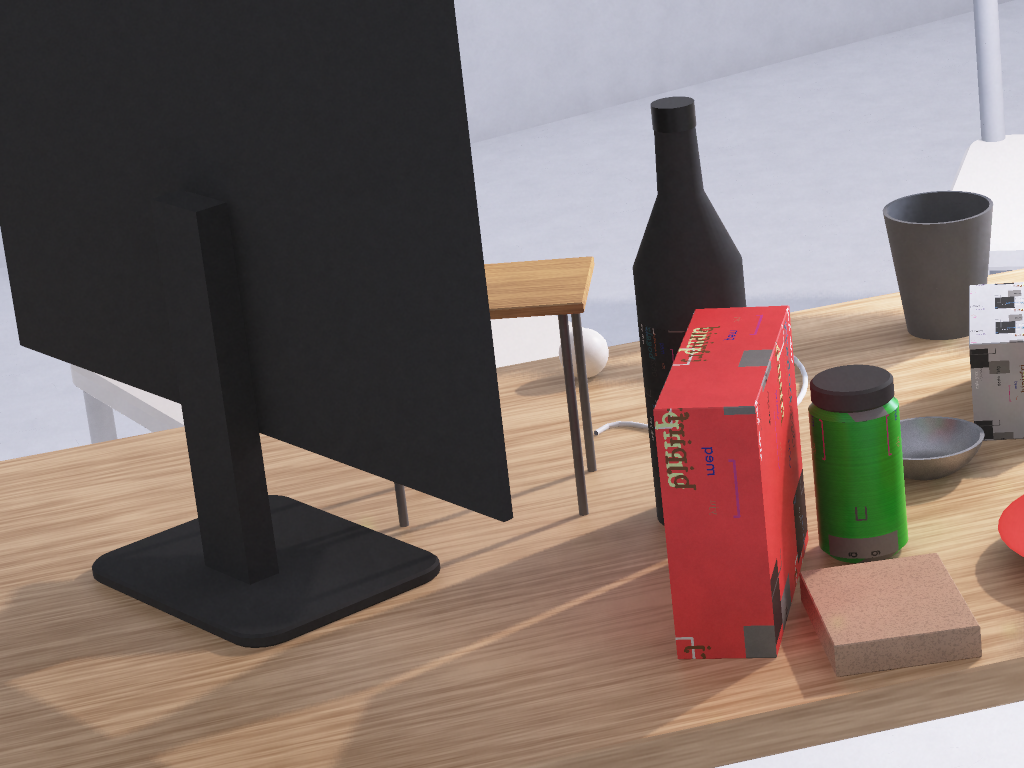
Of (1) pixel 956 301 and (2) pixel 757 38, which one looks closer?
(1) pixel 956 301

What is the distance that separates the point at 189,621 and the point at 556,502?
0.298 m

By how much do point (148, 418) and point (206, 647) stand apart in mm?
1089

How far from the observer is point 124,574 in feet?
7.556

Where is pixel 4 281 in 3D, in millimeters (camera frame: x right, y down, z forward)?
(-821, -166, 5294)

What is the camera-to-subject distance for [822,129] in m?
5.620

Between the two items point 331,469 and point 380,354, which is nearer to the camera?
point 380,354

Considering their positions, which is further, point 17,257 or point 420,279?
point 17,257

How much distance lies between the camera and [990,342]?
236.8 cm

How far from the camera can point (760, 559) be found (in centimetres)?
205.9

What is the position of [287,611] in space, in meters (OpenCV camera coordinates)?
(-0.152, 0.154, 2.210)

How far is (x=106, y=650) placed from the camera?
2.206 meters

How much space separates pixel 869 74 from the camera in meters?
5.927

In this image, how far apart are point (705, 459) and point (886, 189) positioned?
326.6 cm

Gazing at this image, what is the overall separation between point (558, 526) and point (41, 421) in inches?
95.07

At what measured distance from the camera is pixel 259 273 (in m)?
2.181

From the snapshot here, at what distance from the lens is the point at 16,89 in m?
2.366

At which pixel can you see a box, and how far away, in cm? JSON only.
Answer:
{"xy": [889, 615], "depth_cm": 207.2}
